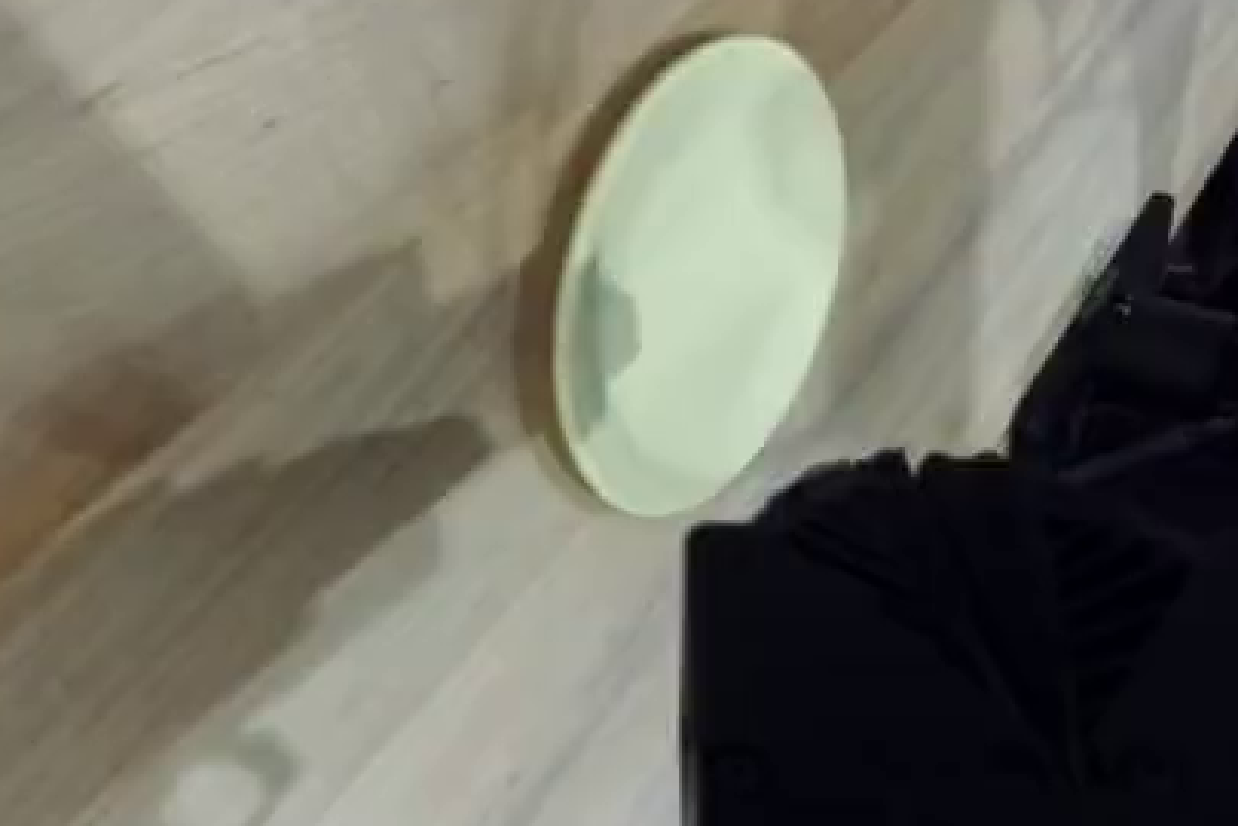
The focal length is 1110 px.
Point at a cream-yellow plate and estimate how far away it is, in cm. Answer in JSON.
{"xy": [704, 252], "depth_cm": 26.5}
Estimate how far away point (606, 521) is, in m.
0.27
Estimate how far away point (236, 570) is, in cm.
18.5
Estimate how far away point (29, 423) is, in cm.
15.0
